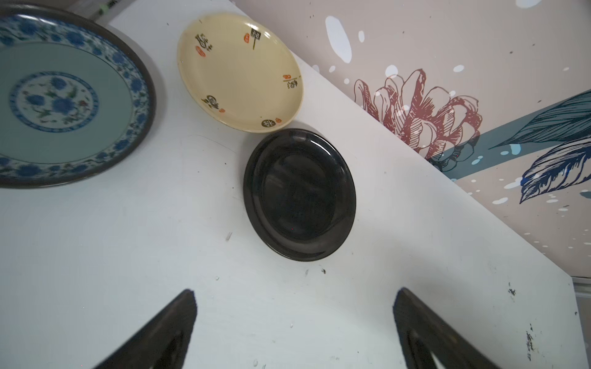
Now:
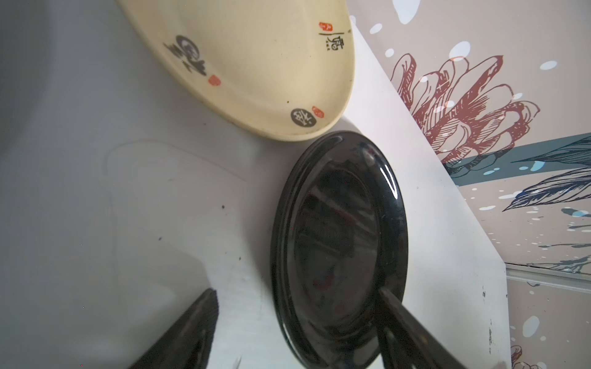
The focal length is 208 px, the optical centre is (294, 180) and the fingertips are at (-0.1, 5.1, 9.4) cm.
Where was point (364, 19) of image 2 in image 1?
[324, 65]
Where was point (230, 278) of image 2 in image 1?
[227, 195]
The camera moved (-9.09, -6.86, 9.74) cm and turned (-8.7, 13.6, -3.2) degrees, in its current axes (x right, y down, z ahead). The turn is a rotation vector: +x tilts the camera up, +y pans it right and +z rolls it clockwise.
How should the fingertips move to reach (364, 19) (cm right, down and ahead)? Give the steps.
Match in image 1: (324, 65)
Lens distortion: small
With the camera's turn undone = (324, 65) rotated by (8.7, -13.6, 3.2) degrees = (283, 22)
Disparity in x = 283 − 364 = -81 px
Pixels from centre = 283 − 294 = -11 px
Depth = (focal length × move right − pixels from centre × move ahead) ÷ disparity = (208 × (-9.09) − (-11) × 9.74) ÷ (-81) = (-1890.72 − (-107.14)) ÷ (-81) = -1783.58 ÷ (-81) = 22.0 cm
Right of the camera ≈ 7.5 cm
Down from the camera ≈ -15.9 cm
Offset = (right, down, depth) − fingertips = (7.5, -15.9, 22.0) − (-0.1, 5.1, 9.4) = (7.6, -21.0, 12.6) cm
Between the fingers? no
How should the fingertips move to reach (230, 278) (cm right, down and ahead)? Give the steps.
Match in image 1: (227, 195)
Lens distortion: small
With the camera's turn undone = (227, 195) rotated by (8.7, -13.6, 3.2) degrees = (167, 157)
Disparity in y = 157 − 278 = -121 px
Pixels from centre = 157 − 180 = -23 px
Depth = (focal length × move down − pixels from centre × move ahead) ÷ disparity = (208 × (-6.86) − (-23) × 9.74) ÷ (-121) = (-1426.88 − (-224.02)) ÷ (-121) = -1202.86 ÷ (-121) = 9.9 cm
Right of the camera ≈ -3.1 cm
Down from the camera ≈ 4.4 cm
Offset = (right, down, depth) − fingertips = (-3.1, 4.4, 9.9) − (-0.1, 5.1, 9.4) = (-3.0, -0.7, 0.5) cm
Between the fingers? maybe
